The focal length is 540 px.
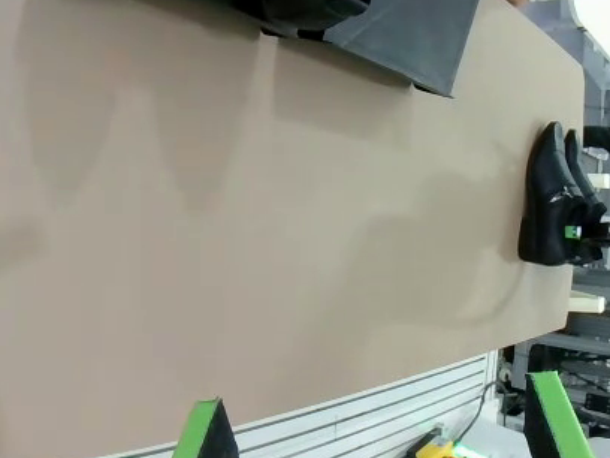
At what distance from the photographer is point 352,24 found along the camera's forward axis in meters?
0.48

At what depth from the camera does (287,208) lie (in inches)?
21.24

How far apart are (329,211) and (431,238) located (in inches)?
7.87

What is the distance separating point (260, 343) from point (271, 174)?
0.543 ft

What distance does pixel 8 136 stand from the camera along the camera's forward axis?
352mm

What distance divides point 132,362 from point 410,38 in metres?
0.41

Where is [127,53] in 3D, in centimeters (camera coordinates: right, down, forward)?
(-14.5, -14.1, 41.0)

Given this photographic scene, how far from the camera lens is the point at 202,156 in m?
0.47

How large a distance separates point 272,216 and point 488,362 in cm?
81.7

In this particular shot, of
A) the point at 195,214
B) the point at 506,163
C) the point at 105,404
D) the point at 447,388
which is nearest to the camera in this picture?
the point at 105,404

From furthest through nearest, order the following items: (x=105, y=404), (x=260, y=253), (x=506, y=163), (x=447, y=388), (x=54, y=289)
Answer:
(x=447, y=388) > (x=506, y=163) > (x=260, y=253) > (x=105, y=404) > (x=54, y=289)

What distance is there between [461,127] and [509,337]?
1.316 ft

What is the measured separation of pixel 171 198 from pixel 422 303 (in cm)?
39.5

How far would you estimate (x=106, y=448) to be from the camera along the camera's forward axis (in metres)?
0.42

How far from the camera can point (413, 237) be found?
2.250ft

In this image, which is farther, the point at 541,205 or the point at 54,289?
the point at 541,205

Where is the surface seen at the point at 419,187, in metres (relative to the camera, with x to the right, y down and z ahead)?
(0.146, -0.053, 0.684)

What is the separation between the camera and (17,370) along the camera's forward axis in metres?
0.37

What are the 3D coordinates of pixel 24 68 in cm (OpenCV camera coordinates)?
(-20.9, -11.8, 35.4)

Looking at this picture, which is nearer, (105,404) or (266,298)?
(105,404)

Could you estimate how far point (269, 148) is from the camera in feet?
1.70

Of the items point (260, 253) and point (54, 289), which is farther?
point (260, 253)

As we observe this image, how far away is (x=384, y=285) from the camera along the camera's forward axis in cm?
65.1
